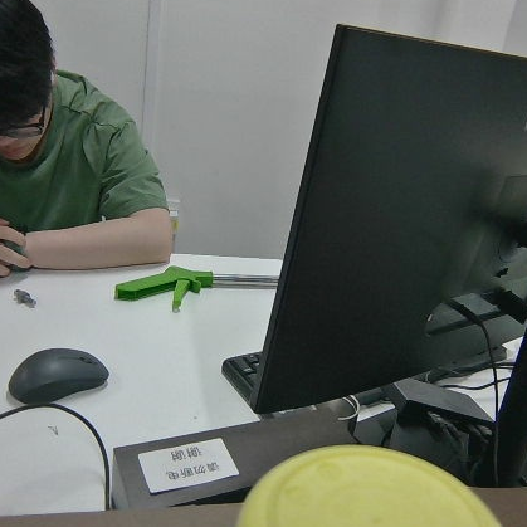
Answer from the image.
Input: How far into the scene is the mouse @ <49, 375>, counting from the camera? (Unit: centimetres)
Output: 66.3 centimetres
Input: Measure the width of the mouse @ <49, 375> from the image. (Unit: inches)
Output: 2.4 inches
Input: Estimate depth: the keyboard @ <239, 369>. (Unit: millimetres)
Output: 754 millimetres
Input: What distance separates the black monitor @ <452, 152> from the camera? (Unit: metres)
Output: 0.462 metres
